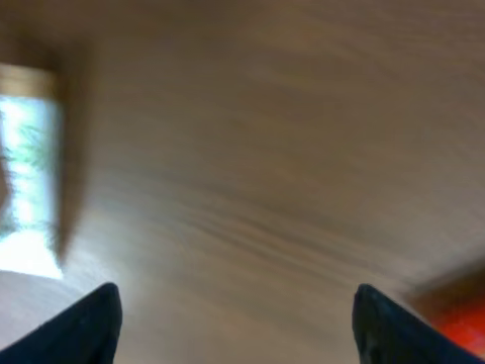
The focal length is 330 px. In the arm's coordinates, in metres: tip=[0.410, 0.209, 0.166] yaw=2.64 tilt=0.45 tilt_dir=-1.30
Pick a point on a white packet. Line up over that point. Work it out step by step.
White packet: pixel (20, 246)
Going straight down, the gripper lands at: (306, 203)
Gap right in the picture ~ -0.269 m
Gap up in the picture ~ -0.055 m
Picture right, in the arm's axes = (cos(yaw), sin(yaw)) = (cos(2.64), sin(2.64)) = (-0.877, 0.481)
Picture up, in the arm's axes = (-sin(yaw), cos(yaw)) = (-0.481, -0.877)
Move = gap right * picture right + gap up * picture up = -0.269 * (-0.877, 0.481) + (-0.055) * (-0.481, -0.877) = (0.262, -0.081) m
Target = tip + move = (0.410, 0.209) + (0.262, -0.081) = (0.672, 0.128) m
Length of the move = sqrt(0.262**2 + (-0.081)**2) = 0.274 m
Lined up already (within 0.02 m)? 0.274 >= 0.02, so no
